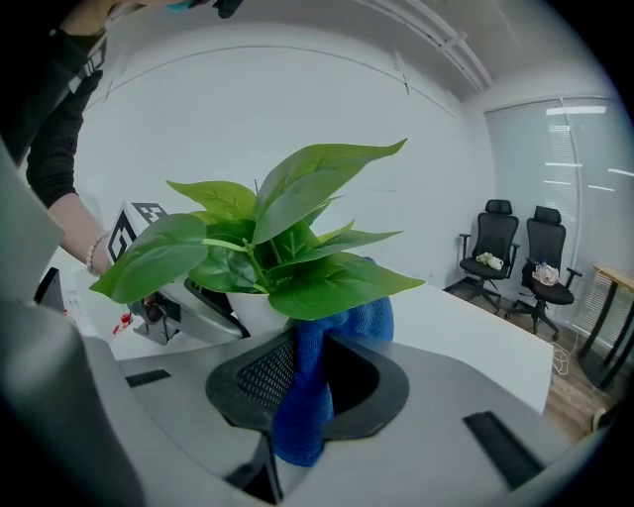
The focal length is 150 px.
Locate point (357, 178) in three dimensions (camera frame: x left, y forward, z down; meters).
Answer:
(-0.247, 0.816, -0.459)

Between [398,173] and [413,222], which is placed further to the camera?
[413,222]

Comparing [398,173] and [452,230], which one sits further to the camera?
[452,230]

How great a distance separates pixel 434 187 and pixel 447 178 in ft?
0.86

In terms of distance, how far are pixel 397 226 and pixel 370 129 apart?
681 mm

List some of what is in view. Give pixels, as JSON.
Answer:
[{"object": "blue cloth", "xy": [309, 396]}]

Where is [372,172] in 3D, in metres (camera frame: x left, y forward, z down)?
(-0.360, 0.834, -0.521)

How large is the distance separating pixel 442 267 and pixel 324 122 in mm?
1658

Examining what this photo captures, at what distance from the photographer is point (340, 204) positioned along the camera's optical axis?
2.706 ft

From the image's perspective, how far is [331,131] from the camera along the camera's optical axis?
0.71 meters

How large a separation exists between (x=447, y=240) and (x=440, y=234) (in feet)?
0.56

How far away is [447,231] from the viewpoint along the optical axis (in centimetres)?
118.0

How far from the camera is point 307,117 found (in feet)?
2.14

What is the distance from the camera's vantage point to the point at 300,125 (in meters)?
0.66

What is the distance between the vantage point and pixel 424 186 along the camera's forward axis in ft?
3.21

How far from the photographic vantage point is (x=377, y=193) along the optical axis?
2.872ft

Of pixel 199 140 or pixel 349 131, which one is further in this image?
pixel 349 131

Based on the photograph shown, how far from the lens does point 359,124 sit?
73.3 centimetres
